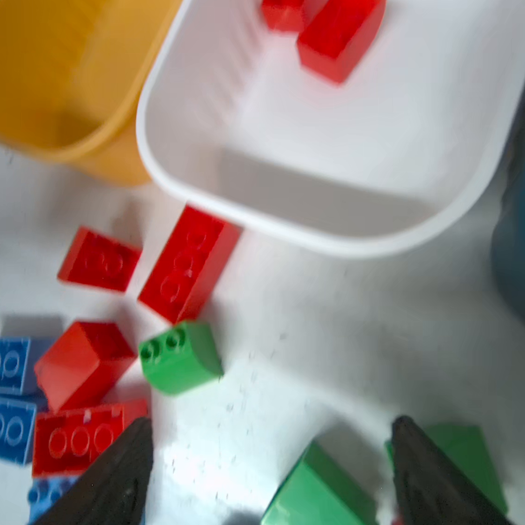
Q1. Sweeping your gaze up the frame from its lower edge, which would you notice first, the green lego seen at (179, 357) or the red lego seen at (185, 274)?
A1. the green lego

Q2. Of two statements, 'the green lego seen at (179, 357) is left of the centre' and 'the green lego seen at (179, 357) is right of the centre', which is true, the first or the second?
A2. the first

